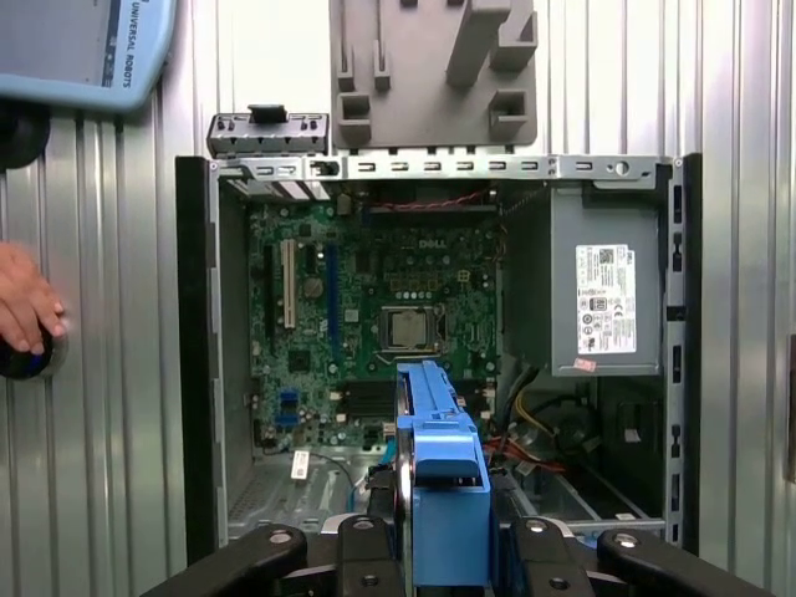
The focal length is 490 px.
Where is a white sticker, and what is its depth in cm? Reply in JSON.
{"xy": [606, 266], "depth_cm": 35.0}
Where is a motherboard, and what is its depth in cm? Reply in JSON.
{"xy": [361, 289], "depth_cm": 49.2}
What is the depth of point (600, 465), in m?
0.490
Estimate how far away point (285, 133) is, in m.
0.368
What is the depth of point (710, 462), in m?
0.518
